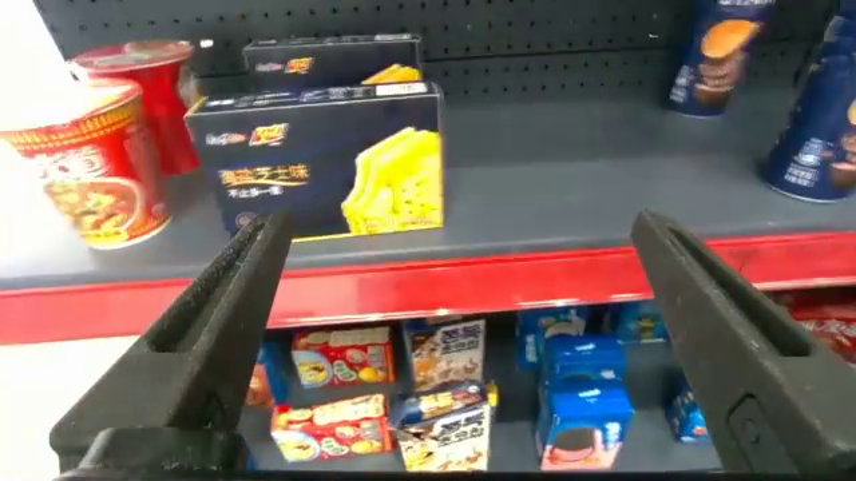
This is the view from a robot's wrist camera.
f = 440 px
Counting pixel columns from the left edge, does the red noodle cup come before the middle column?
=> yes
Mirror this picture across its vertical midline: is the red noodle cup now right or left of centre?
=> right
